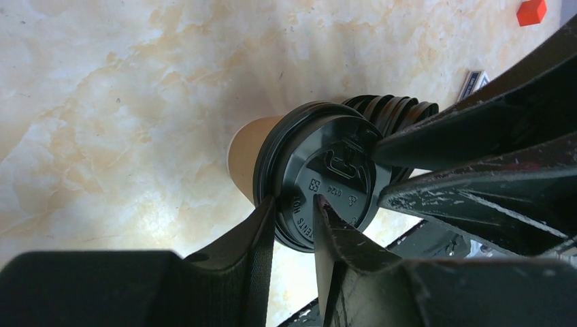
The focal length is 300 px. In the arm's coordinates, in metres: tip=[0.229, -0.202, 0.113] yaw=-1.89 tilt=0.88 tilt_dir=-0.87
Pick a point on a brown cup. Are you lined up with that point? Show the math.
Brown cup: pixel (249, 137)
Where the gripper would land, going straight down: (290, 200)
Gap right in the image ~ 0.007 m (measured parallel to the ground, though from here the point appears left of the landing spot)
Gap up in the image ~ 0.029 m
Image right, in the arm's axes = (cos(yaw), sin(yaw)) = (cos(-1.89), sin(-1.89)) = (-0.314, -0.949)
Image up, in the arm's axes = (-sin(yaw), cos(yaw)) = (0.949, -0.314)
Move = gap right * image right + gap up * image up = 0.007 * (-0.314, -0.949) + 0.029 * (0.949, -0.314) = (0.025, -0.016) m
New position = tip + move = (0.229, -0.202) + (0.025, -0.016) = (0.254, -0.218) m
Length of the move = sqrt(0.025**2 + (-0.016)**2) = 0.030 m
Lined up (within 0.02 m)? 0.030 >= 0.02, so no
